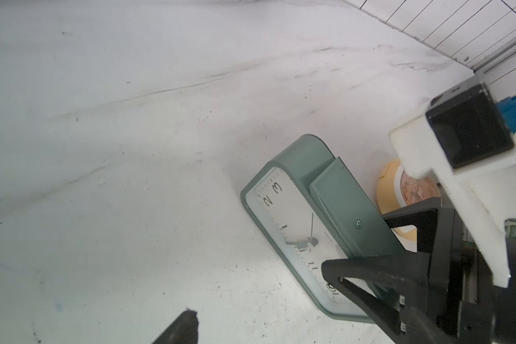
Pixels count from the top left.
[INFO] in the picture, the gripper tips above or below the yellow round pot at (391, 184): Below.
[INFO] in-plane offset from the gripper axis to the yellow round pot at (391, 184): 12.0 cm to the right and 6.6 cm down.
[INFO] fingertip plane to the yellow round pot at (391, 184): 22.1 cm.
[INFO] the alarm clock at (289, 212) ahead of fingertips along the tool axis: 11.6 cm.
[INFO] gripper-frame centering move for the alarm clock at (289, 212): 0.5 cm to the left and 3.4 cm down.
